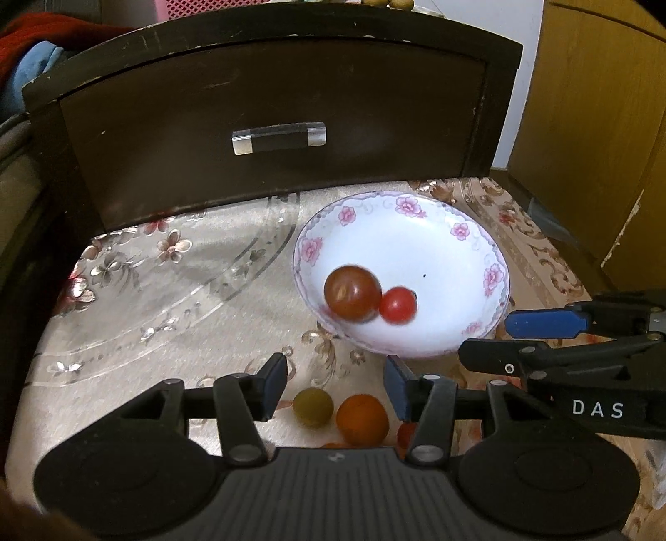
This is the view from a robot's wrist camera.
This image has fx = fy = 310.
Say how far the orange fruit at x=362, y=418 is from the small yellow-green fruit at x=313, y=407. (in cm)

3.3 cm

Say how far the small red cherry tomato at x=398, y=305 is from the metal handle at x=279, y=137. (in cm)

18.5 cm

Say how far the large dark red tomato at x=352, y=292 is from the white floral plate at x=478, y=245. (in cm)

13.6 cm

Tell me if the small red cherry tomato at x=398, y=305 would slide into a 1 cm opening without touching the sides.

no

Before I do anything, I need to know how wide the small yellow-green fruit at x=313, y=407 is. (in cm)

2.6 cm

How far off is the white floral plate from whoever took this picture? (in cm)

26.2 cm

